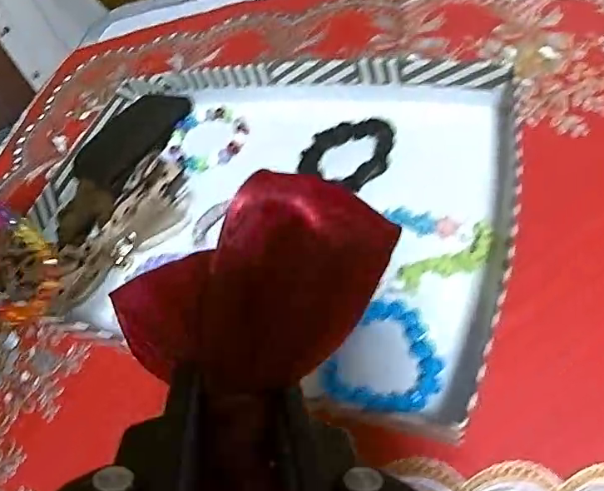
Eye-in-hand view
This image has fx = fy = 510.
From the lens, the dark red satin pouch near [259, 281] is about 116 mm away.
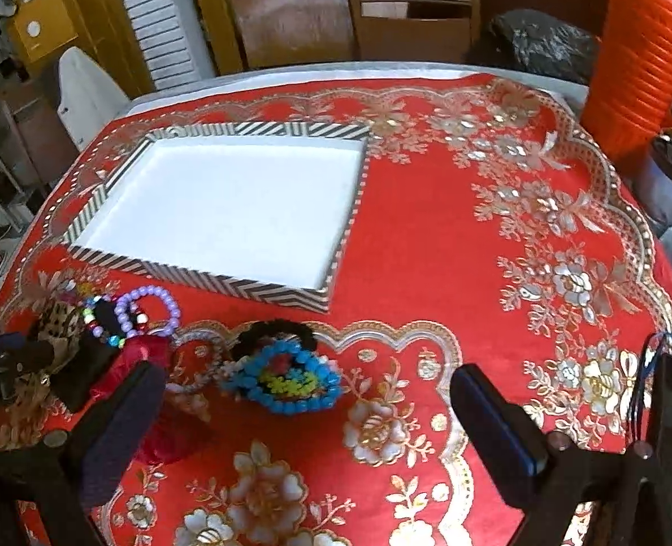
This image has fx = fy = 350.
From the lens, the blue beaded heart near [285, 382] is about 236 mm away.
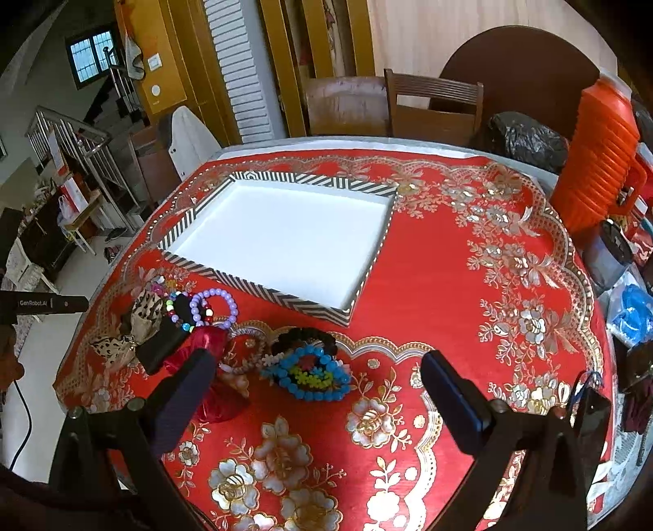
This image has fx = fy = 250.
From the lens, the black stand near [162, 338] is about 255 mm away.
